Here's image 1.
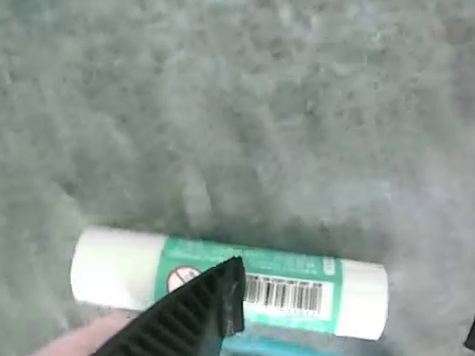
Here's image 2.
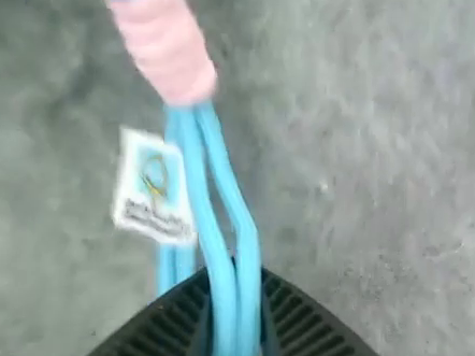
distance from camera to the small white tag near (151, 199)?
16.7 centimetres.
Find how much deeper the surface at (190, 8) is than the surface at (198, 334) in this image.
7.9 centimetres.
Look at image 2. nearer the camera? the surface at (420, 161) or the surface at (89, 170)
The surface at (89, 170).
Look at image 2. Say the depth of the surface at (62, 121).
16.4 centimetres.
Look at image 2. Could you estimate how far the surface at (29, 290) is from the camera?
15.3 centimetres.
